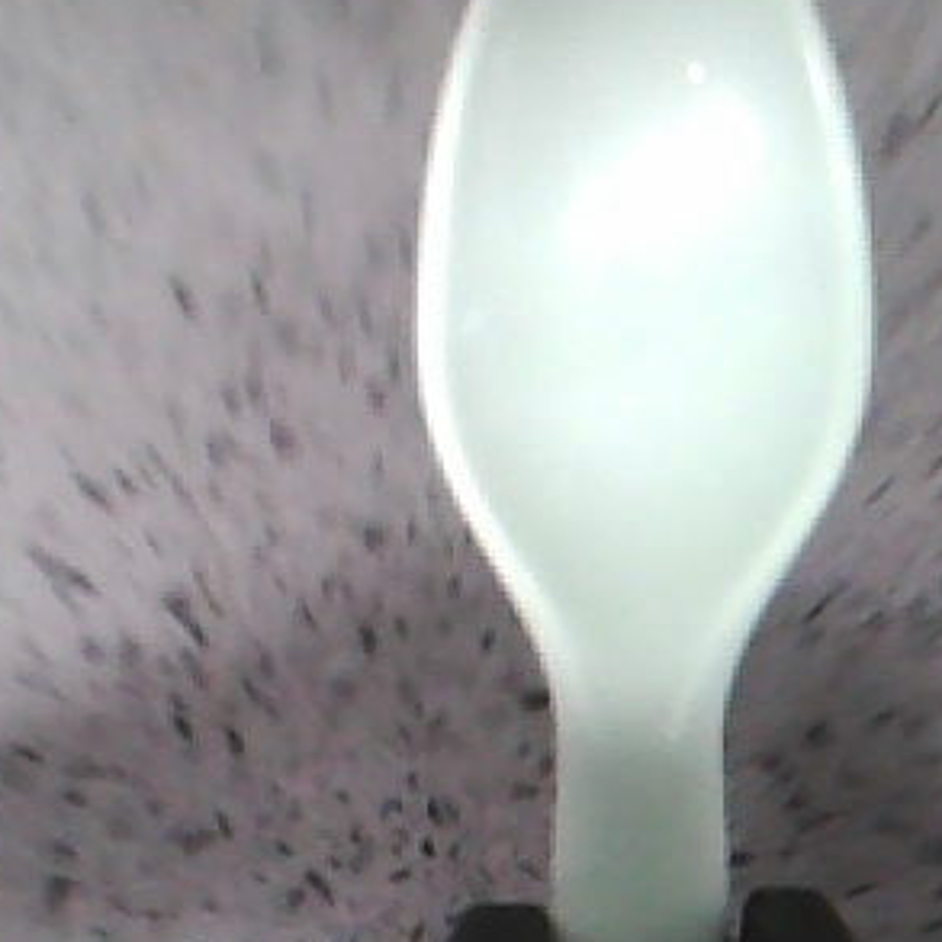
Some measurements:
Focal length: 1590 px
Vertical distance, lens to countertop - 15.9 cm
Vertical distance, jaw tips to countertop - 4.1 cm
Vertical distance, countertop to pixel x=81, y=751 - 0.0 cm
